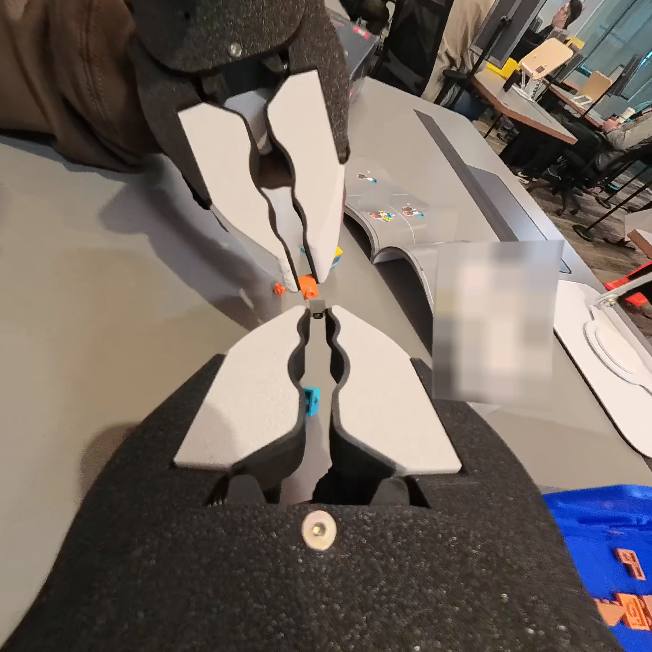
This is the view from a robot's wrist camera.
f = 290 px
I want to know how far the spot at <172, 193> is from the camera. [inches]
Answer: 9.8
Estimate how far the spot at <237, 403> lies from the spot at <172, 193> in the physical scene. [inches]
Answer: 9.6
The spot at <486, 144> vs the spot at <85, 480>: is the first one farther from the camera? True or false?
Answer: True.
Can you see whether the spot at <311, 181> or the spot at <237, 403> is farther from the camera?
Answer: spot at <311, 181>
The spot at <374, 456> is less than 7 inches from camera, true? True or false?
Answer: True.
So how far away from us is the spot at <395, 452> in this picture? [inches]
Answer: 2.6
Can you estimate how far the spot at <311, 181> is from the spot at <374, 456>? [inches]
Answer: 4.7
